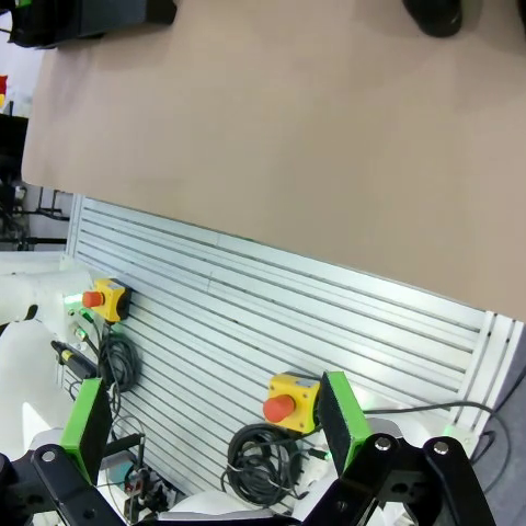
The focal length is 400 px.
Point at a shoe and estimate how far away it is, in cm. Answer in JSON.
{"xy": [438, 16], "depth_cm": 30.5}
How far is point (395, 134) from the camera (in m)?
0.392
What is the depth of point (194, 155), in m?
0.581
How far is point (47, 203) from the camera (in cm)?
246.8
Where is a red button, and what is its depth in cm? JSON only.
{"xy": [277, 408], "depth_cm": 54.9}
